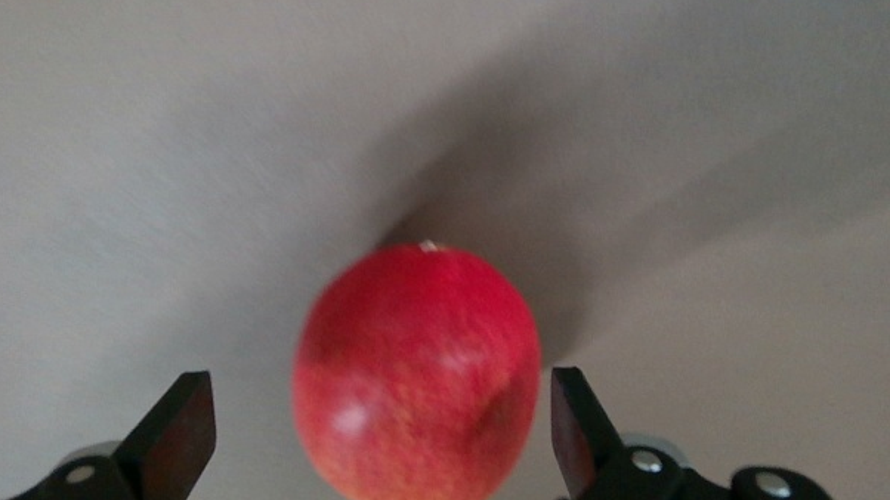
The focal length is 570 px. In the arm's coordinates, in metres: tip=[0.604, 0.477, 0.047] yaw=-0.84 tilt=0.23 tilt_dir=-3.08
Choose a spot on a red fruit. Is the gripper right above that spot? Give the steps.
Red fruit: at (417, 400)
Going straight down, the gripper lands at: (382, 379)
Error right in the picture ≈ 0.013 m
Error up in the picture ≈ 0.011 m, ignoring height (the point only appears below the landing spot because of the viewpoint)
Picture right, in the arm's axes = (cos(yaw), sin(yaw)) = (cos(-0.84), sin(-0.84)) = (0.667, -0.745)
Picture up, in the arm's axes = (-sin(yaw), cos(yaw)) = (0.745, 0.667)
Move = error right × picture right + error up × picture up = 0.013 × (0.667, -0.745) + 0.011 × (0.745, 0.667) = (0.017, -0.002) m
New position = tip + move = (0.604, 0.477) + (0.017, -0.002) = (0.621, 0.475) m
Length of the move = √(0.017² + (-0.002)²) = 0.017 m
Lined up (within 0.02 m)? 0.017 < 0.02, so yes
